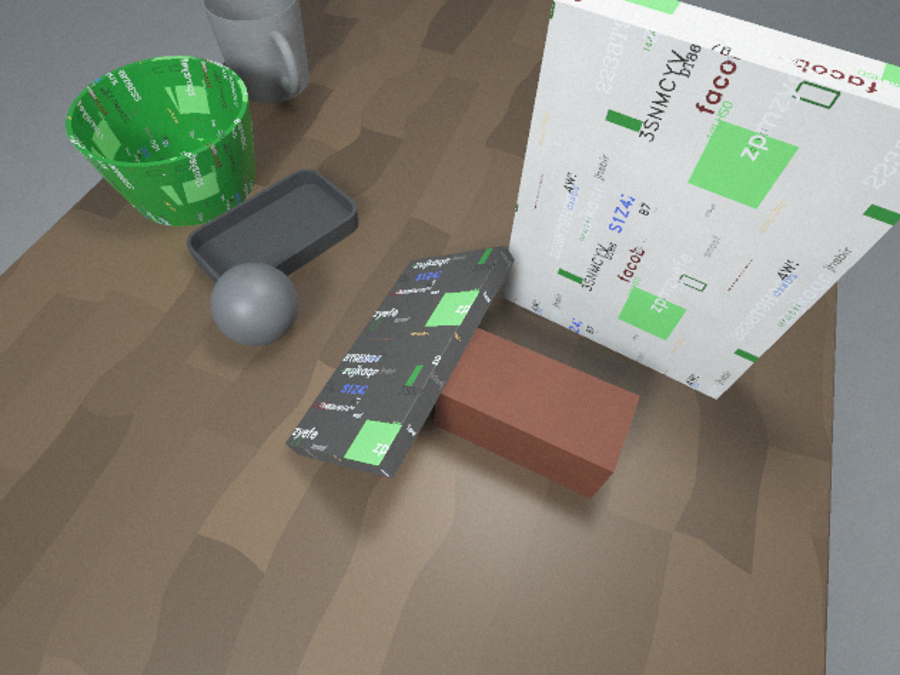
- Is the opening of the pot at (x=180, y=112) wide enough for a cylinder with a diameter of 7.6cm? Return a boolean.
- True
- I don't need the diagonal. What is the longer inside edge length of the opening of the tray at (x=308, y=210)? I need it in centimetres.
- 11.7cm
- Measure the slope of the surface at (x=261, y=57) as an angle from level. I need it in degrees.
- 87°
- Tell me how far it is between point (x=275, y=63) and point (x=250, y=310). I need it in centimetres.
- 28.0cm
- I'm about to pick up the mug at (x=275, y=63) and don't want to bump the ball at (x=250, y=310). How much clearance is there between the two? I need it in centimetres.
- 20.6cm
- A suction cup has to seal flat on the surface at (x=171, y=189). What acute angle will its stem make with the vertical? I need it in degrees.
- 80°
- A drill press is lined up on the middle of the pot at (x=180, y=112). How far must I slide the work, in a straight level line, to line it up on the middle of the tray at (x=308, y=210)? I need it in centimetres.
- 10.4cm
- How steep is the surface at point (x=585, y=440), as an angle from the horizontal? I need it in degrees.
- 0°
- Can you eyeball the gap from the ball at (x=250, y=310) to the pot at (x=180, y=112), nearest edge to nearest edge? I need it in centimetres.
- 8.4cm
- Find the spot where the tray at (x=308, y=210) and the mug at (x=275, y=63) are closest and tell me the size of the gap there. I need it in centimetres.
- 9.0cm
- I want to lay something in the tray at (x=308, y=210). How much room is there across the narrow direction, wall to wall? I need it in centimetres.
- 6.7cm
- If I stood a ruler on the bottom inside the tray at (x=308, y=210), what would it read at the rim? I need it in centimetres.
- 1.4cm
